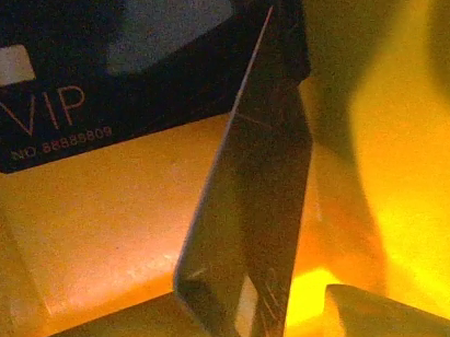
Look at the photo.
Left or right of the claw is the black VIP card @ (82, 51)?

Going by the photo, left.

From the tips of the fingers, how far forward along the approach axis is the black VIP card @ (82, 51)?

0.04 m more.

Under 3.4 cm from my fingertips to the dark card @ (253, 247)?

Yes

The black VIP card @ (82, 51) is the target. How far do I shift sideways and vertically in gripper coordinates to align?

Move the gripper 0.05 m to the left and 0.05 m up.

